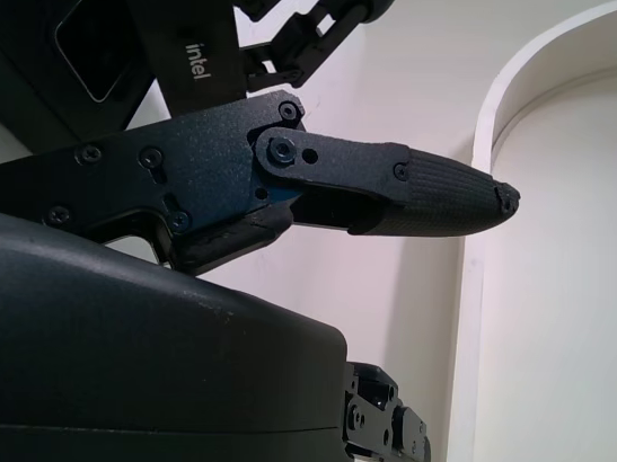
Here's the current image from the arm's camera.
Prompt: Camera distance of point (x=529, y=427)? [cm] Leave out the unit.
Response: 78.0

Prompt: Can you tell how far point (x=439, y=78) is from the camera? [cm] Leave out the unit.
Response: 112.6

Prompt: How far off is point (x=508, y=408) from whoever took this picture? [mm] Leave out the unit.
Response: 801

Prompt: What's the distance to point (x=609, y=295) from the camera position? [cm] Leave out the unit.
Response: 83.1

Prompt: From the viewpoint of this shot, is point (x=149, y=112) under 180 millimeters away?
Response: no

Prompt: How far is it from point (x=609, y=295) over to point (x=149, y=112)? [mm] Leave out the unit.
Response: 883

